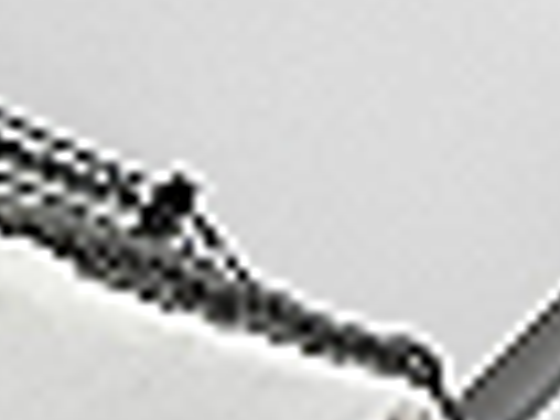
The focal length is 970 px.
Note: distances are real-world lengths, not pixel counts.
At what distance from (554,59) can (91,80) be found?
0.601 metres

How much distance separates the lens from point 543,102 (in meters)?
1.172

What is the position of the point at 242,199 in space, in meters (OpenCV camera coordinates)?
(-0.038, -0.010, 0.966)

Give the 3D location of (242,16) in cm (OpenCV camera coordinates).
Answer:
(-3.1, -16.0, 80.5)

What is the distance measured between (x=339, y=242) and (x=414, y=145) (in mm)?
139

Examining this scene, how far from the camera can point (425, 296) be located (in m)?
1.306

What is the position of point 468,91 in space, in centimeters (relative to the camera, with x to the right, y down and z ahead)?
(20.5, -12.9, 106.4)

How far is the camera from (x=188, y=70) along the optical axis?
0.811m

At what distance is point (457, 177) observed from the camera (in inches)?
45.91

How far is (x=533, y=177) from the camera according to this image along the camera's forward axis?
1.281 metres

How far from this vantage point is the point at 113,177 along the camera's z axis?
0.816 metres

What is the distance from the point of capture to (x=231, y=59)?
2.730 feet

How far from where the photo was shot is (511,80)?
3.603ft

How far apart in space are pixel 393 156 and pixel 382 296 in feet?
0.827

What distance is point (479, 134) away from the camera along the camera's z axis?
3.712ft
